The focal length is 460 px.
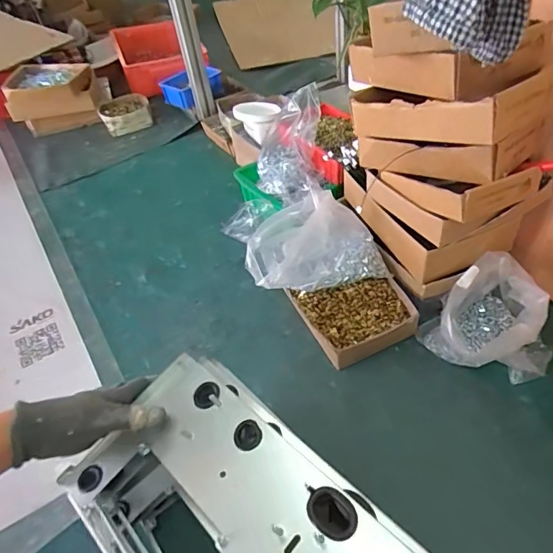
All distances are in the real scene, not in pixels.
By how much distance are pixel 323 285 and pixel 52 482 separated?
43.7 cm

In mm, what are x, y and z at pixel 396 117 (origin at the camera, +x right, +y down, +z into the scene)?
(158, -209, 595)

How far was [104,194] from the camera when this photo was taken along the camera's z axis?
3.442 ft

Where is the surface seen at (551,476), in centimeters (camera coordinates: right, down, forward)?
(32.9, 23.9, 53.6)

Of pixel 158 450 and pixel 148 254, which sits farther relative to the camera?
pixel 148 254

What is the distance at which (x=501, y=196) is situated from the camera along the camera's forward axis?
56.8 cm

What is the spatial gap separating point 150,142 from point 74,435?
2.977ft

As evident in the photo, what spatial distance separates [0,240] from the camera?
0.96 meters

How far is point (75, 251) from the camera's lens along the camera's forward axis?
92.7 cm

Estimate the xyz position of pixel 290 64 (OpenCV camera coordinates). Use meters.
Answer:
(0.047, -0.654, 1.425)

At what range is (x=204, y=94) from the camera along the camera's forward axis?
1.22 meters

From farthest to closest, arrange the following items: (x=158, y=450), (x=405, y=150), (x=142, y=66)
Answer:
(x=142, y=66), (x=405, y=150), (x=158, y=450)

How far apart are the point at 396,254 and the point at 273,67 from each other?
100.0 cm

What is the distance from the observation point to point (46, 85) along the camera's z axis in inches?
47.55

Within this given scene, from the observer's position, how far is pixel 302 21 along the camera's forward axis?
1.41 metres

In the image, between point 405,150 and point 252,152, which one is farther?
point 252,152

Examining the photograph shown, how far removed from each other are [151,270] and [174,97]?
0.56 metres

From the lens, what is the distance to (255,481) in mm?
434

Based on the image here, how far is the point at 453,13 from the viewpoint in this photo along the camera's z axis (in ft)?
1.17

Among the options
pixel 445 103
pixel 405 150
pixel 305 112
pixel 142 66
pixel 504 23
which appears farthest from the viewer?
pixel 142 66

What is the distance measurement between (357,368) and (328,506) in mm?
274

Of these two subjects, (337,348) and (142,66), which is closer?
(337,348)

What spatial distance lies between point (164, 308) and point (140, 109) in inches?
25.37
